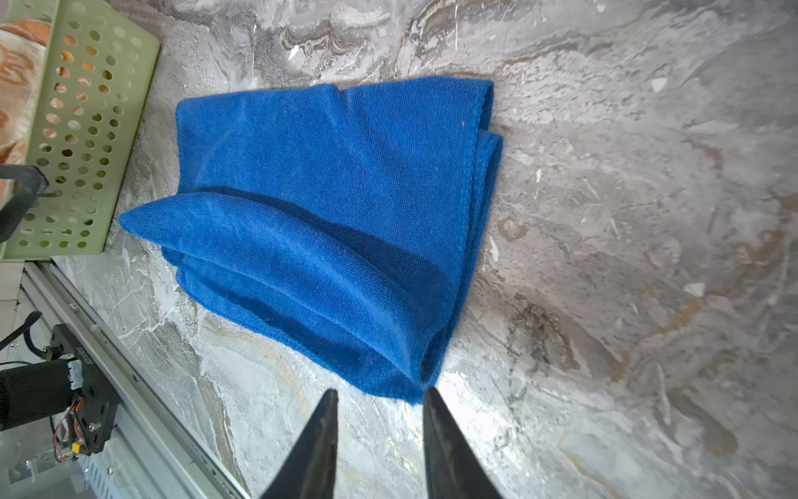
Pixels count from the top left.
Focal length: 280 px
- From the wrist cam's point of view, where is the blue towel at x=317, y=229 relative to the gripper's aim, horizontally and vertically? Use centimetres. Answer in JSON. Positive means right and down.
- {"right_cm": -3.8, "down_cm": -1.5}
- Going 4 cm along the direction the fingers point: short of the blue towel at x=317, y=229 still? Answer in JSON.
- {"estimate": true}
